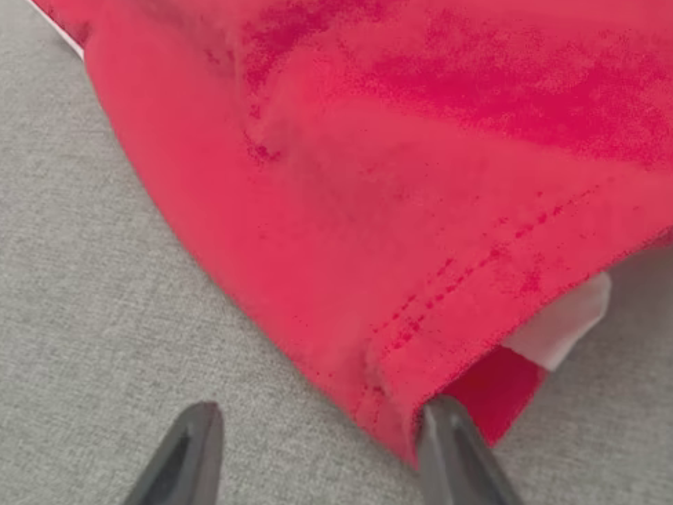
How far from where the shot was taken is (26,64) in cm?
30.8

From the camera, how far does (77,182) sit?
225 mm

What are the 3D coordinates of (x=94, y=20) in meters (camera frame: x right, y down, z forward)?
(-0.088, -0.083, 0.259)

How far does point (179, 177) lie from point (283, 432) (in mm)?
86

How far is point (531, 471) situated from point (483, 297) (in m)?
0.035

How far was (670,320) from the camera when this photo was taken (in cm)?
12.7

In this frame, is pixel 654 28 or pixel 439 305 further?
pixel 654 28

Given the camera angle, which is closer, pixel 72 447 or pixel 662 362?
pixel 662 362

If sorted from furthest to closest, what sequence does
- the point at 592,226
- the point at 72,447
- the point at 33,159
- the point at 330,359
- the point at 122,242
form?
the point at 33,159 → the point at 122,242 → the point at 72,447 → the point at 330,359 → the point at 592,226

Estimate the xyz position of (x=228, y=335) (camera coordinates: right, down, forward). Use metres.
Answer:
(-0.026, 0.020, 0.161)

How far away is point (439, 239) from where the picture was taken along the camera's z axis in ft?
0.394

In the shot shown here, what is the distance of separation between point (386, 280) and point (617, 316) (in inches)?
1.79

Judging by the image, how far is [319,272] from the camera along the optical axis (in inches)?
5.80

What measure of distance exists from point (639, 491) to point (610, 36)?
0.084m

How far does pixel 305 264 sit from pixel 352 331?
29mm

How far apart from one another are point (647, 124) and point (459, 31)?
44 millimetres

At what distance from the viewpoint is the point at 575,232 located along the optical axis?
0.347 ft

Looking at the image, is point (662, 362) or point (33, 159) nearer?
point (662, 362)

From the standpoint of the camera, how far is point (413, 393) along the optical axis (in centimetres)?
10.5

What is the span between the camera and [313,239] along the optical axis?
0.502 feet

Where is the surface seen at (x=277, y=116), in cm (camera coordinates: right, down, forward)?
(-1.4, -3.2, 16.9)

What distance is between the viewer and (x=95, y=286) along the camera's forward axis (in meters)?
0.189

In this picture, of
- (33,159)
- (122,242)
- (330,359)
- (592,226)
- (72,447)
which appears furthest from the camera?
(33,159)
